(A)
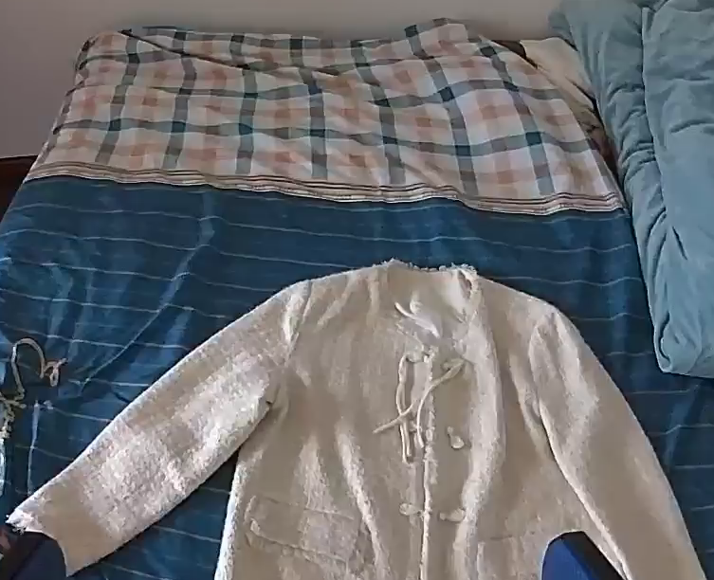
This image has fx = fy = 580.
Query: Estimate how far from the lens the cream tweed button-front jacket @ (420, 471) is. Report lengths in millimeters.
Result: 840
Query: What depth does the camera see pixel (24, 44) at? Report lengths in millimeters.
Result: 1479
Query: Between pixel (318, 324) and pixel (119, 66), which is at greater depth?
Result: pixel (119, 66)
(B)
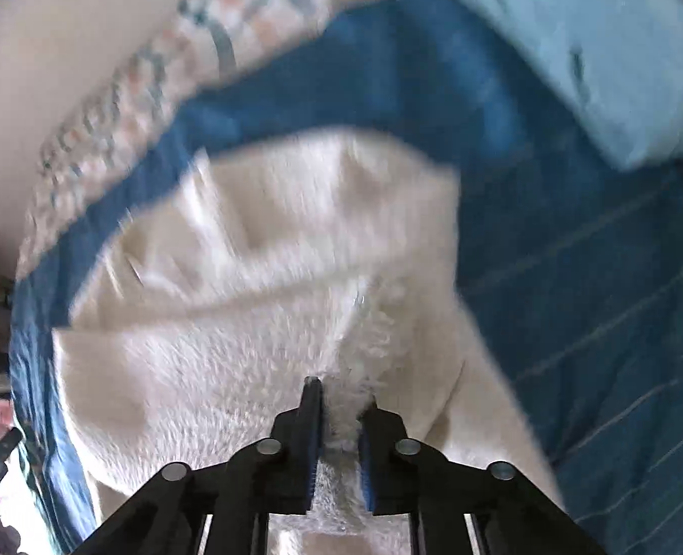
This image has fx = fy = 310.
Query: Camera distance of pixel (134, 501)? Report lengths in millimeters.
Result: 49
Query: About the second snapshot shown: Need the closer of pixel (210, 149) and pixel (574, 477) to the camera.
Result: pixel (574, 477)
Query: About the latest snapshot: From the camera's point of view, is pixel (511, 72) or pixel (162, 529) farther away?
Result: pixel (511, 72)
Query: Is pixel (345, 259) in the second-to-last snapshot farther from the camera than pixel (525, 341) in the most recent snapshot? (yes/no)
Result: Yes
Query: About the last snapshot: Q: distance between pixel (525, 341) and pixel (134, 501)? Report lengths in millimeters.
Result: 220
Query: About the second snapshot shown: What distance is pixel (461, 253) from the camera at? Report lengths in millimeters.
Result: 208
